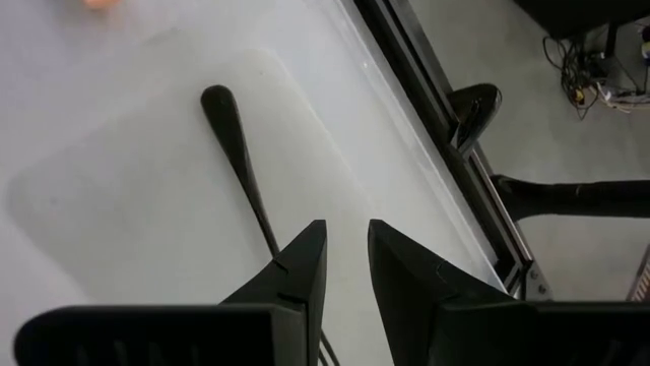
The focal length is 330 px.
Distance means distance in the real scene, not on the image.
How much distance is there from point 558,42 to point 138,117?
102.43 inches

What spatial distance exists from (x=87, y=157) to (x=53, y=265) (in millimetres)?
54

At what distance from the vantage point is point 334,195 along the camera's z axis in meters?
0.23

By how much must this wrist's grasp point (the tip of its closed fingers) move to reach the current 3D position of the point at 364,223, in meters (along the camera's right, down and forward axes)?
(0.019, 0.011, 0.135)

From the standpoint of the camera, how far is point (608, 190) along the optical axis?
1.26 metres

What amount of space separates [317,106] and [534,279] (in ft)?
0.88

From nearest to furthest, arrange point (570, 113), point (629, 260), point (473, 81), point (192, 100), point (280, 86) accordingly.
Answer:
point (192, 100)
point (280, 86)
point (473, 81)
point (570, 113)
point (629, 260)

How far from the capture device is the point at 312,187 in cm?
22.6

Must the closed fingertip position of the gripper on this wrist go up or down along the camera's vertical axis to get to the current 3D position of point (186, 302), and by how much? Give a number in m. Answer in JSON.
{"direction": "down", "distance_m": 0.048}

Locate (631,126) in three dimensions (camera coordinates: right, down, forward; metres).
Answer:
(2.312, -0.422, 2.462)

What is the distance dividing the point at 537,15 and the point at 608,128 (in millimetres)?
1041

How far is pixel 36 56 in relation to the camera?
0.518 feet

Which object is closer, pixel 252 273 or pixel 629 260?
pixel 252 273

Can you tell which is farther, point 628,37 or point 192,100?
point 628,37

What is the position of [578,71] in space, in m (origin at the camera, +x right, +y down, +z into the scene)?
(1.665, -0.727, 2.140)

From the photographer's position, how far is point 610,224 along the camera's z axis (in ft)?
7.47

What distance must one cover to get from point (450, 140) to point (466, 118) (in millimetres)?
30

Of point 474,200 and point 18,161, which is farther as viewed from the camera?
point 474,200

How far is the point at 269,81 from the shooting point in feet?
0.71

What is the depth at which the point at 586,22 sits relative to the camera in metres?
1.89

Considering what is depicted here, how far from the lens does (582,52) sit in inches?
86.06

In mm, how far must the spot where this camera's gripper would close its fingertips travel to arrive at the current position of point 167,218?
120

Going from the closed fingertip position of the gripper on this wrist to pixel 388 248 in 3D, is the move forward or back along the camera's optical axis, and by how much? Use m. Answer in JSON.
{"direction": "back", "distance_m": 0.022}

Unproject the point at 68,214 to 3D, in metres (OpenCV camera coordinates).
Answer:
(-0.125, 0.015, 0.159)

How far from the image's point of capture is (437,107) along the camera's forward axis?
27.6 centimetres

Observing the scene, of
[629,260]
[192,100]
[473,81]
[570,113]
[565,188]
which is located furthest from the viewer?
[629,260]

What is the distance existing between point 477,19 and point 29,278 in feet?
6.57
